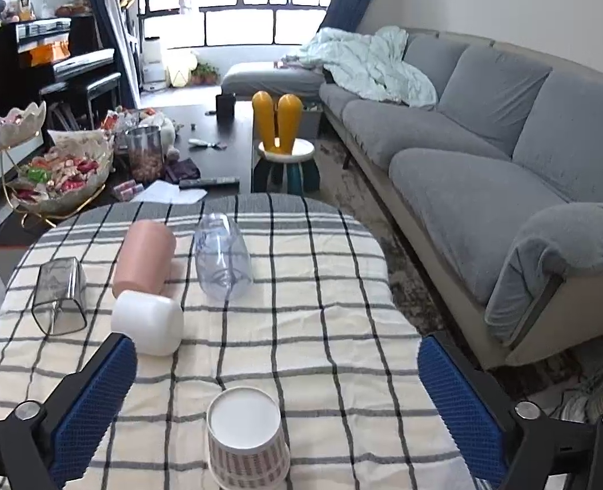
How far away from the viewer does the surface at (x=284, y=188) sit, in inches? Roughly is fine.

roughly 64 in

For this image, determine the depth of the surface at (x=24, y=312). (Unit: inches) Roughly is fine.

roughly 15 in

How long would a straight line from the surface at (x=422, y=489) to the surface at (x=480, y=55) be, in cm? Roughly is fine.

roughly 200 cm

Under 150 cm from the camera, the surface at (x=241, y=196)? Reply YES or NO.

YES

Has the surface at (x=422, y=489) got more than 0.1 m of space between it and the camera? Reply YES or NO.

YES

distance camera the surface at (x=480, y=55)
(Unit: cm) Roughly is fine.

roughly 154 cm

